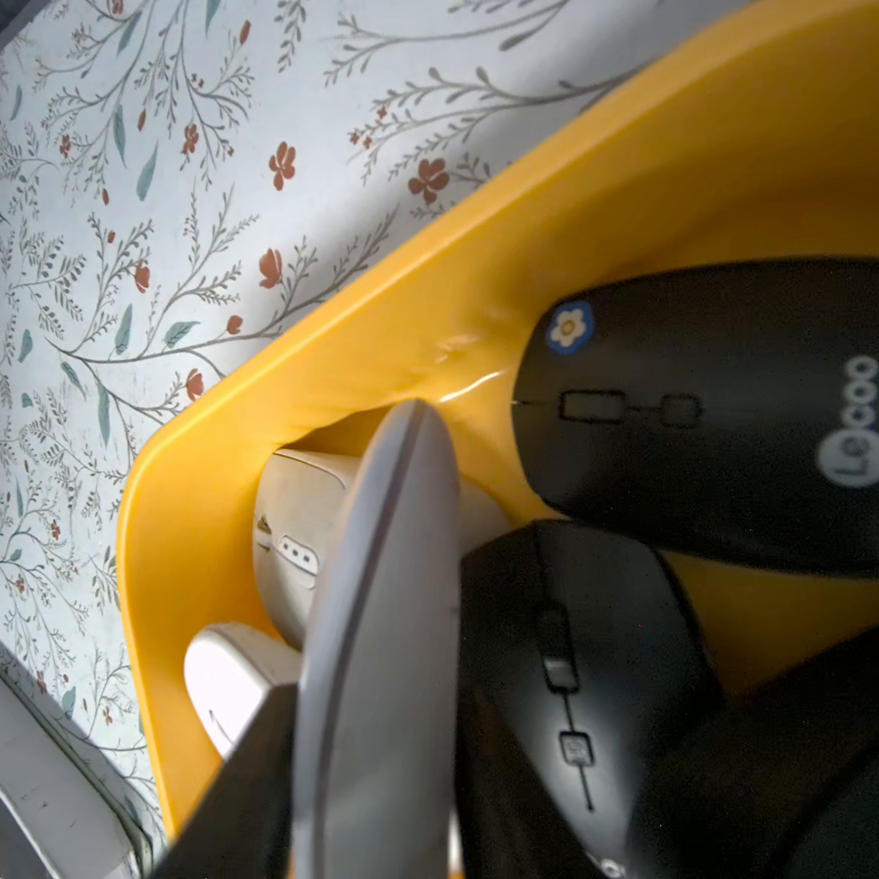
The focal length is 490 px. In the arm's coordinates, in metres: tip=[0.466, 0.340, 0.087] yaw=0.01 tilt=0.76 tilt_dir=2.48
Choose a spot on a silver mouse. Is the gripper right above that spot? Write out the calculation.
Silver mouse: pixel (376, 647)
Going straight down, the gripper lands at: (461, 651)
Offset right in the picture: about 0.012 m (as if seen from straight overhead; perspective puts the point's pixel left of the landing spot)
Offset up in the picture: about 0.022 m
Picture right, in the arm's axes = (cos(yaw), sin(yaw)) = (cos(0.01), sin(0.01)) = (1.000, 0.010)
Picture up, in the arm's axes = (-sin(yaw), cos(yaw)) = (-0.010, 1.000)
Move = offset right * picture right + offset up * picture up = 0.012 * (1.000, 0.010) + 0.022 * (-0.010, 1.000) = (0.012, 0.022) m
Target = tip + move = (0.466, 0.340) + (0.012, 0.022) = (0.478, 0.362) m
Length of the move = sqrt(0.012^2 + 0.022^2) = 0.025 m
Lined up (within 0.02 m)? 0.025 >= 0.02, so no
